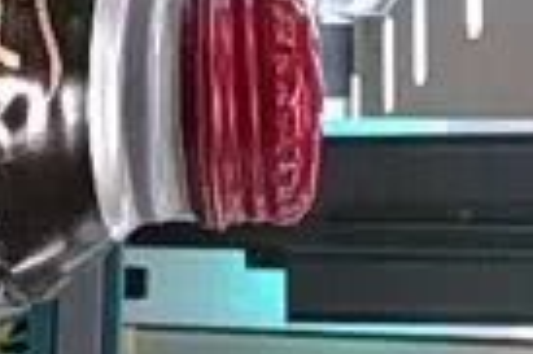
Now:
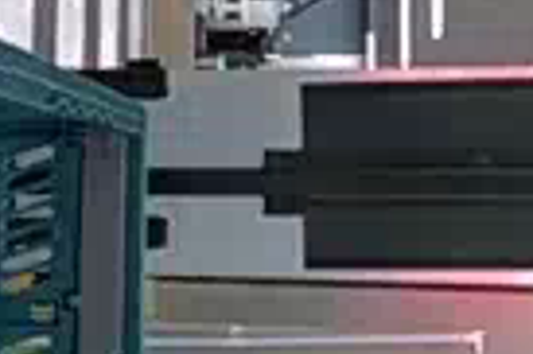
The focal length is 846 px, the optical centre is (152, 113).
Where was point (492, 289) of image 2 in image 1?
[473, 341]
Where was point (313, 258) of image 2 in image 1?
[296, 312]
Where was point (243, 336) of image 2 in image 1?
out of view
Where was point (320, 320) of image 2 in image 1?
out of view
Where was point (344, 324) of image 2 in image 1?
out of view
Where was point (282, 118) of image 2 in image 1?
hidden
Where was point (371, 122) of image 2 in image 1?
[353, 176]
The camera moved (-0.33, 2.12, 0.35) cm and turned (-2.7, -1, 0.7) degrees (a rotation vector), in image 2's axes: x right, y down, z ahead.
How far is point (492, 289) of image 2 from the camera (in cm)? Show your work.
In image 1: (473, 341)
Lens distortion: small
Without the rotation = (473, 341) rotated by (2.7, 1, -0.7) degrees = (489, 296)
Disparity in y = 296 - 289 = 7 px, too small to triangulate
Estimated depth ≈ 212.6 cm
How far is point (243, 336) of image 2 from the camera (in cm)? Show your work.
In image 1: out of view, so can't triangulate
Estimated depth ≈ 203.6 cm
